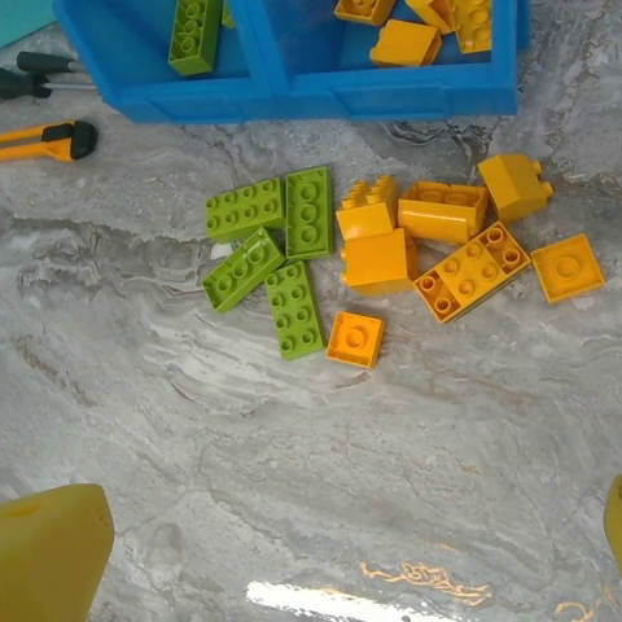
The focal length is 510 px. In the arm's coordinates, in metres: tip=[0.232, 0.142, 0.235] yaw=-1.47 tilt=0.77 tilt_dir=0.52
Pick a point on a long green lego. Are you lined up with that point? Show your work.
Long green lego: at (237, 213)
Where the gripper would land if lowered vertically: (496, 457)
Gap right in the picture ≈ -0.164 m
Gap up in the picture ≈ 0.172 m
Picture right, in the arm's axes = (cos(yaw), sin(yaw)) = (cos(-1.47), sin(-1.47)) = (0.101, -0.995)
Picture up, in the arm's axes = (-sin(yaw), cos(yaw)) = (0.995, 0.101)
Move = gap right × picture right + gap up × picture up = -0.164 × (0.101, -0.995) + 0.172 × (0.995, 0.101) = (0.155, 0.181) m
Goal = tip + move = (0.232, 0.142) + (0.155, 0.181) = (0.387, 0.323) m
Length of the move = √(0.155² + 0.181²) = 0.238 m
Lined up (within 0.02 m)? 0.238 ≥ 0.02, so no
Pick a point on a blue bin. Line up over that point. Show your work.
Blue bin: at (292, 61)
Where the gripper would land if lowered vertically: (496, 457)
Gap right in the picture ≈ -0.099 m
Gap up in the picture ≈ 0.248 m
Picture right, in the arm's axes = (cos(yaw), sin(yaw)) = (cos(-1.47), sin(-1.47)) = (0.101, -0.995)
Picture up, in the arm's axes = (-sin(yaw), cos(yaw)) = (0.995, 0.101)
Move = gap right × picture right + gap up × picture up = -0.099 × (0.101, -0.995) + 0.248 × (0.995, 0.101) = (0.237, 0.124) m
Goal = tip + move = (0.232, 0.142) + (0.237, 0.124) = (0.469, 0.266) m
Length of the move = √(0.237² + 0.124²) = 0.267 m
Lined up before moving (within 0.02 m)? 0.267 ≥ 0.02, so no
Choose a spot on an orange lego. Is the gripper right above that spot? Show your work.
Orange lego: at (568, 271)
Where the gripper would land if lowered vertically: (496, 457)
Gap right in the picture ≈ 0.051 m
Gap up in the picture ≈ 0.102 m
Picture right, in the arm's axes = (cos(yaw), sin(yaw)) = (cos(-1.47), sin(-1.47)) = (0.101, -0.995)
Picture up, in the arm's axes = (-sin(yaw), cos(yaw)) = (0.995, 0.101)
Move = gap right × picture right + gap up × picture up = 0.051 × (0.101, -0.995) + 0.102 × (0.995, 0.101) = (0.107, -0.040) m
Goal = tip + move = (0.232, 0.142) + (0.107, -0.040) = (0.339, 0.102) m
Length of the move = √(0.107² + (-0.040)²) = 0.114 m
Lined up (within 0.02 m)? 0.114 ≥ 0.02, so no
